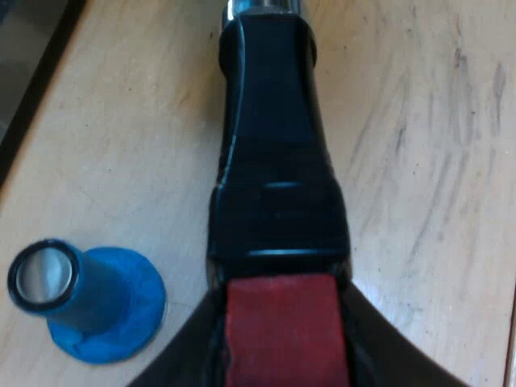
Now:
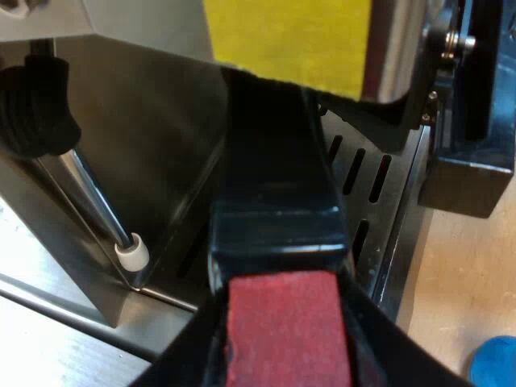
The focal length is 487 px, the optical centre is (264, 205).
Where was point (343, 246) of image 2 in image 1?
moved
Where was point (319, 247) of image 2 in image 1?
moved
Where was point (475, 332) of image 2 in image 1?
[82, 245]
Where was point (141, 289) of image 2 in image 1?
out of view
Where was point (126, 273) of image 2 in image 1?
out of view
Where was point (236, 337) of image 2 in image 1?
moved
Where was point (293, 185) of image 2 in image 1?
moved
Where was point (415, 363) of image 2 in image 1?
on the gripper
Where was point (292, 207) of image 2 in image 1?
moved
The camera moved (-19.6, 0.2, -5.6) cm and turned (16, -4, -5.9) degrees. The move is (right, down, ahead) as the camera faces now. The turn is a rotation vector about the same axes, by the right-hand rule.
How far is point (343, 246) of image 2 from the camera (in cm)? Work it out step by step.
Same point in image 1: it moved, so can't triangulate
Depth by eye ≈ 8.6 cm
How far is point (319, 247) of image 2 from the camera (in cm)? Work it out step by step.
Same point in image 1: it moved, so can't triangulate
Depth by eye ≈ 8.6 cm
